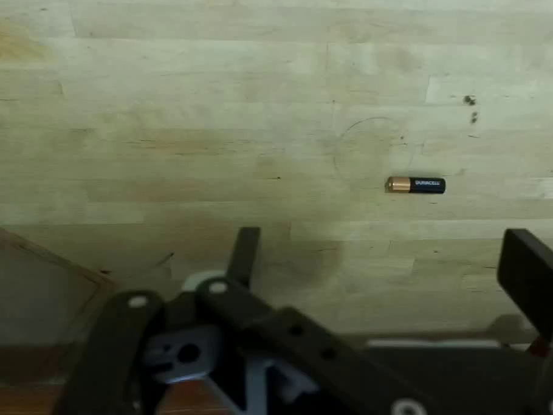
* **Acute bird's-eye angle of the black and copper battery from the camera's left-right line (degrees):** 4 degrees
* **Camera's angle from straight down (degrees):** 34 degrees
